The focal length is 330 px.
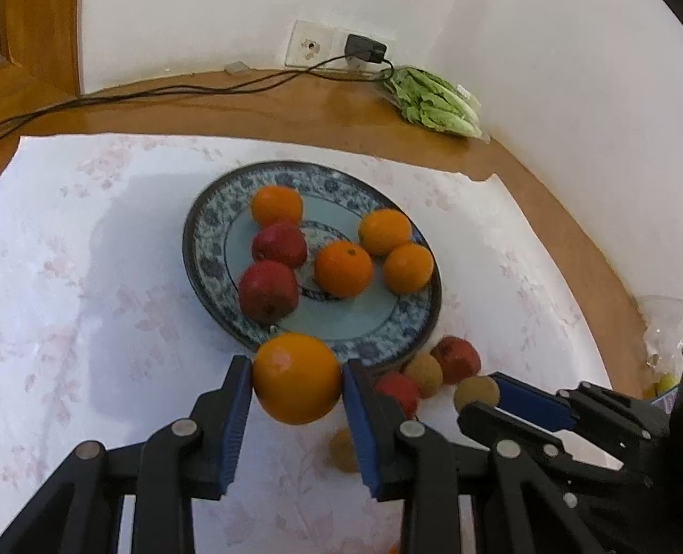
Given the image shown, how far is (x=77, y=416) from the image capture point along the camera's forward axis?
0.357 ft

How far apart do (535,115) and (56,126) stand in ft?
2.757

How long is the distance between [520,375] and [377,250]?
0.528 feet

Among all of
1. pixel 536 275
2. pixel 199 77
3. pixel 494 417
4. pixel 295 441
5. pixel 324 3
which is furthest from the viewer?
pixel 324 3

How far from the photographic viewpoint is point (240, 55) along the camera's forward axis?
406mm

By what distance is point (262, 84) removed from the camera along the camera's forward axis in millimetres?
406

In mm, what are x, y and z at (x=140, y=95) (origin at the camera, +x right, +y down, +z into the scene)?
(-238, -229, 301)

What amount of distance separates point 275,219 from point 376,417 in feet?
0.474

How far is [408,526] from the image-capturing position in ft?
0.172

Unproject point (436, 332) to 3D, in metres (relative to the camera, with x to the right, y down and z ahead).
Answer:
(0.070, 0.040, 0.228)

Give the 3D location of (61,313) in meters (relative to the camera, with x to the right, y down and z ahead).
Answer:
(-0.154, 0.020, 0.132)

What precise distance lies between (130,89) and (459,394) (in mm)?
476

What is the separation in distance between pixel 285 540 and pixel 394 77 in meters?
0.599

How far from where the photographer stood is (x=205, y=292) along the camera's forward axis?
159 mm

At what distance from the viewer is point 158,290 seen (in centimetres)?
16.6

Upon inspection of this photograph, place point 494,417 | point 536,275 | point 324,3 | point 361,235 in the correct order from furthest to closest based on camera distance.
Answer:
point 324,3 → point 536,275 → point 361,235 → point 494,417

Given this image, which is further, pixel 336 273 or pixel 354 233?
pixel 354 233

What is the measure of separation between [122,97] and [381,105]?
0.396 meters

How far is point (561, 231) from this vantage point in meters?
0.491

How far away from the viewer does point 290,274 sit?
0.169 m

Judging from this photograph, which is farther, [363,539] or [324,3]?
[324,3]

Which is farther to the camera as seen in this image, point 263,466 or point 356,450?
point 263,466

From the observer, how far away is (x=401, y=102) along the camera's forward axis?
48.4 cm
